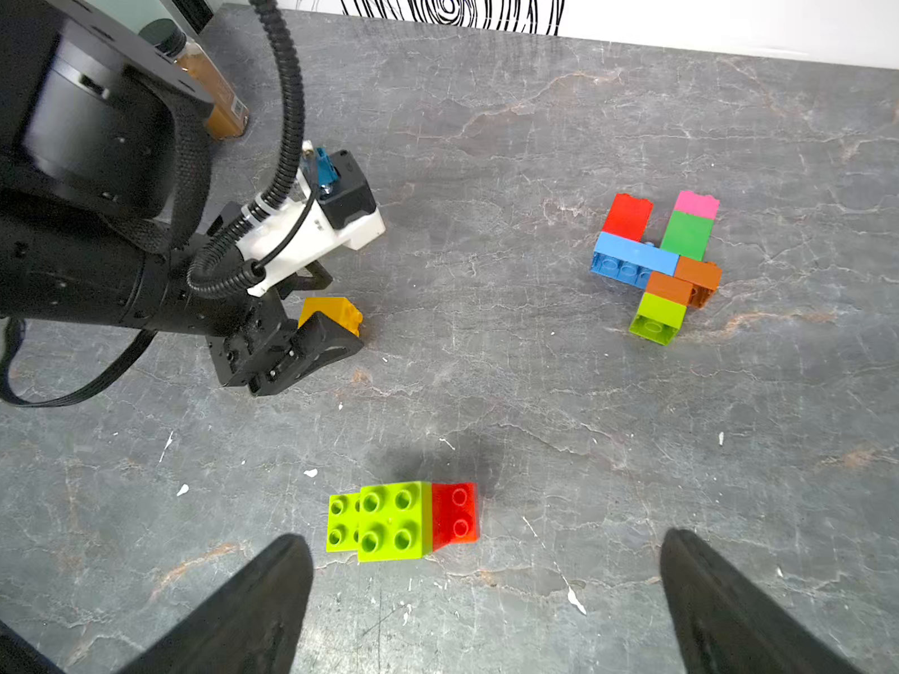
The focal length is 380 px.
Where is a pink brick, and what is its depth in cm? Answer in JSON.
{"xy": [696, 204], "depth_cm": 31.2}
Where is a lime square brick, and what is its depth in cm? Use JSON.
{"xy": [396, 506], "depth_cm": 21.7}
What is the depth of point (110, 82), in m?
0.142
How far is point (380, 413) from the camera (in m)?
0.323
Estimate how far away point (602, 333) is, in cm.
31.9
